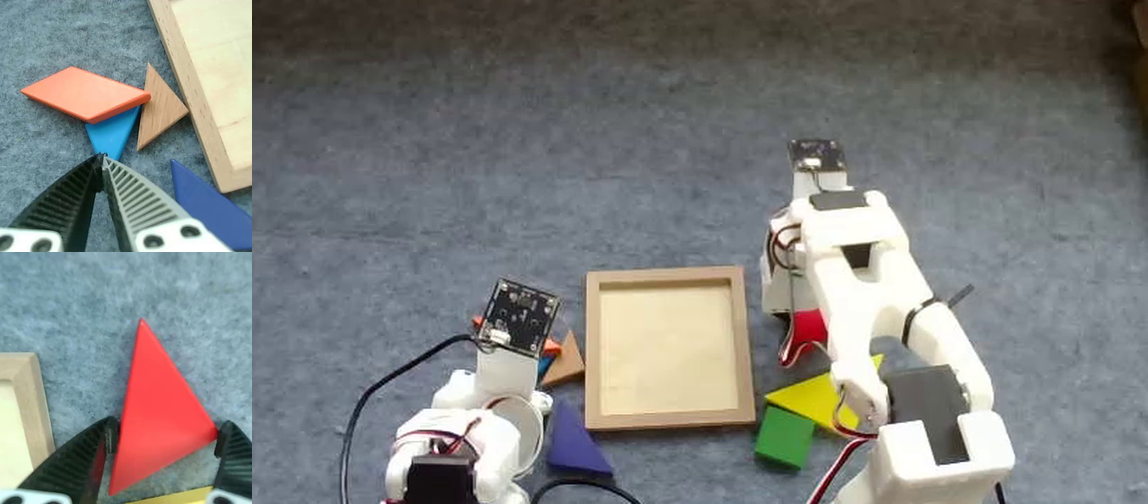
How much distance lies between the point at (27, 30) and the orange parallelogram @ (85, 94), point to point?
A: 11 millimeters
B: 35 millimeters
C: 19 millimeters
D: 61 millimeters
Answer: D: 61 millimeters
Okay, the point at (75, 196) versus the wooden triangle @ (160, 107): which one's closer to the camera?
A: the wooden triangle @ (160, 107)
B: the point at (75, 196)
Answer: B: the point at (75, 196)
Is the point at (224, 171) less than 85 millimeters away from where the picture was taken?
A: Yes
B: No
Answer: B: No
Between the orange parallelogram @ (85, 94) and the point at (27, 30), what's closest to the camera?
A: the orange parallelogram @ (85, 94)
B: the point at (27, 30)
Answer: A: the orange parallelogram @ (85, 94)
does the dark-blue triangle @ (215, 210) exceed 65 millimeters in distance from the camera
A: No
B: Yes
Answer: B: Yes
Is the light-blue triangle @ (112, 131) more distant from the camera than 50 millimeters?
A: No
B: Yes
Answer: B: Yes
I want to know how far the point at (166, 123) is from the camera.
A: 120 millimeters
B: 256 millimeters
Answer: A: 120 millimeters
